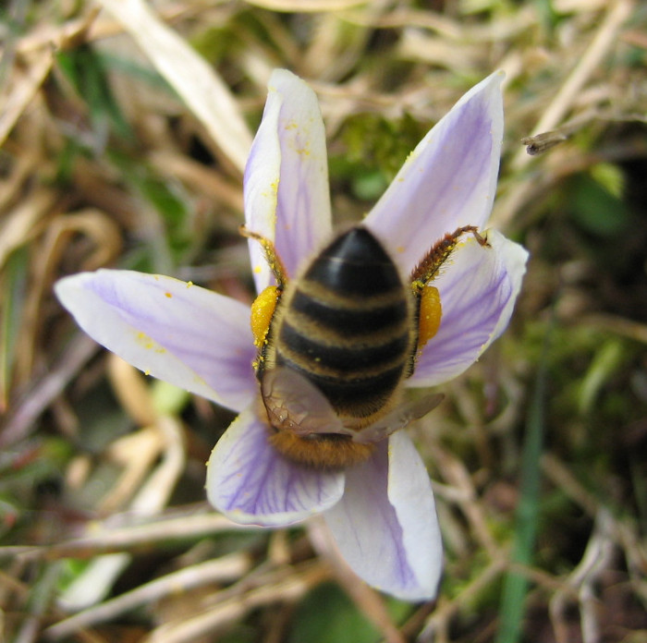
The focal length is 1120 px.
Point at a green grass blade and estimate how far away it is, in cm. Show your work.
Position in the image: (527, 507)
Opposite edges: (510, 640), (549, 324)
Size in the image = sqrt((549 - 510)^2 + (640 - 324)^2) = 318 px
Actual size: about 1.7 cm
Distance from the camera = focal length * actual size / size in the image = 1120 * 1.7 / 318 = 6.0 cm
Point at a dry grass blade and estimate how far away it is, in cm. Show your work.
Position in the image: (154, 592)
Opposite edges: (43, 633), (249, 559)
Size in the image = sqrt((249 - 43)^2 + (633 - 559)^2) = 219 px
Actual size: about 1.3 cm
Distance from the camera = focal length * actual size / size in the image = 1120 * 1.3 / 219 = 6.6 cm
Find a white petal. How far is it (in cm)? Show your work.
Position in the image: (287, 176)
Opposite edges: (260, 291), (291, 73)
Size in the image = sqrt((291 - 260)^2 + (291 - 73)^2) = 220 px
Actual size: about 1.0 cm
Distance from the camera = focal length * actual size / size in the image = 1120 * 1.0 / 220 = 5.1 cm
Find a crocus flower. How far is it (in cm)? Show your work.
Position in the image: (296, 229)
Opposite edges: (270, 525), (488, 78)
Size in the image = sqrt((488 - 270)^2 + (525 - 78)^2) = 497 px
Actual size: about 2.3 cm
Distance from the camera = focal length * actual size / size in the image = 1120 * 2.3 / 497 = 5.2 cm
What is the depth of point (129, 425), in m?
0.074
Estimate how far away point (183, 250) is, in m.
0.074
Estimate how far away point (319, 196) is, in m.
0.055
